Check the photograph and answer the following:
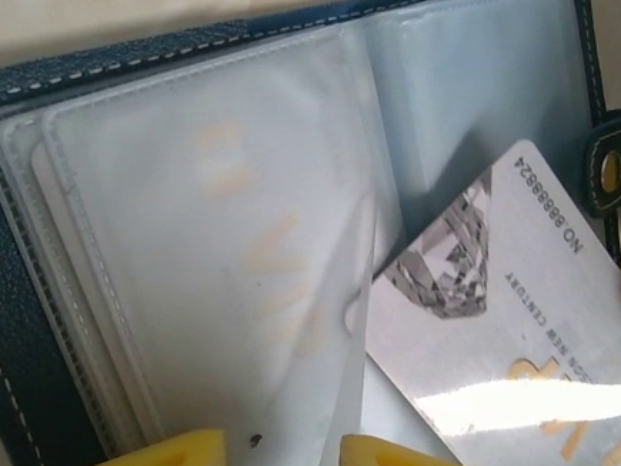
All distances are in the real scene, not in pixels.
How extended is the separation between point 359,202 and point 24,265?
0.058 meters

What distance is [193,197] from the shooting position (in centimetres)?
8.7

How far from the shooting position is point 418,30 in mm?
113

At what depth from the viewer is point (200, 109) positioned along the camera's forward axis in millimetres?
88

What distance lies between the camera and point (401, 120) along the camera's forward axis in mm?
112

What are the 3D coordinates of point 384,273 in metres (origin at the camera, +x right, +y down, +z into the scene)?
(0.014, 0.008, 0.110)

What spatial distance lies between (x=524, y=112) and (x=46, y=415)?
11.7 cm

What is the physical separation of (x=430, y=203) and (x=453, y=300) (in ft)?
0.067

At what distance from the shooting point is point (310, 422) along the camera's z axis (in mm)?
105

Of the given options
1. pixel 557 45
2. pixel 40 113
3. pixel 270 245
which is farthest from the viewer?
pixel 557 45

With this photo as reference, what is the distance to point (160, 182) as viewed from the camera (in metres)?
0.084

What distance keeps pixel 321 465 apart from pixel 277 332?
3.1 centimetres

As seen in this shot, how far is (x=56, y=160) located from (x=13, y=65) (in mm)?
16

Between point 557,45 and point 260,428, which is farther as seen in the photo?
point 557,45

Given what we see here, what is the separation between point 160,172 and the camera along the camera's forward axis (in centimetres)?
8.4

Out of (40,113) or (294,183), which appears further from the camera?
(294,183)

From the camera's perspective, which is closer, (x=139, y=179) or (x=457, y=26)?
(x=139, y=179)

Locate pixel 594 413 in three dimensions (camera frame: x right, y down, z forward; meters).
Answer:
(0.064, 0.041, 0.128)

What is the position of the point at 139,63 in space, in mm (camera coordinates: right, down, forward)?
(-26, -25, 84)

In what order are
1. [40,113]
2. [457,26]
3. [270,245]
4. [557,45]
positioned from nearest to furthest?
[40,113], [270,245], [457,26], [557,45]

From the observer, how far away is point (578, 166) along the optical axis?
14.6cm

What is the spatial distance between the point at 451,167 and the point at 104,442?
85mm

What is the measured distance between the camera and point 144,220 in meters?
0.083
